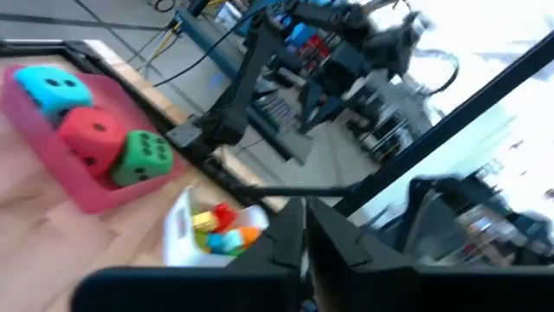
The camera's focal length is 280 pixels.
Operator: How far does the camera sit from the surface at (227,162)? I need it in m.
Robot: 0.801 m
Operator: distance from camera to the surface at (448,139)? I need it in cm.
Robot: 61.1 cm
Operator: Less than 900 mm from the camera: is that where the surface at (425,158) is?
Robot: yes
